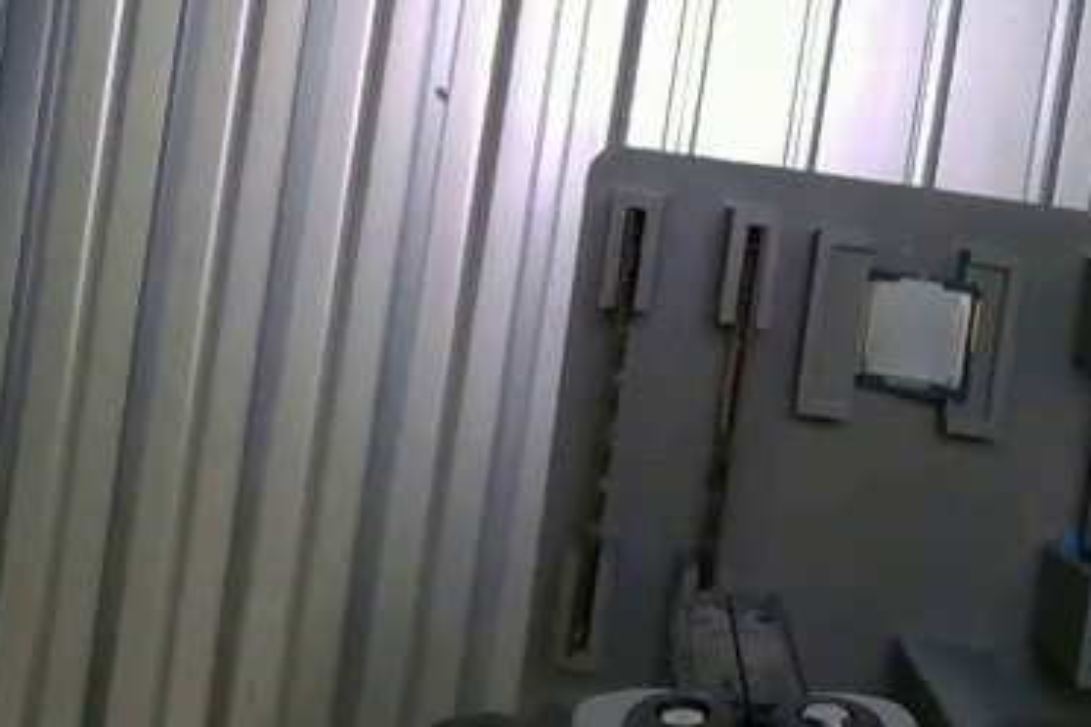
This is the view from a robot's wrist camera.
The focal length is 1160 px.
Prompt: Give your best guess for how wide the chip at (913,335) is. Answer in cm.
Response: approx. 3.1 cm

Prompt: how far is the grey holder at (878,537) from the ram at (728,417) in real life
Answer in cm.
Response: approx. 6.2 cm

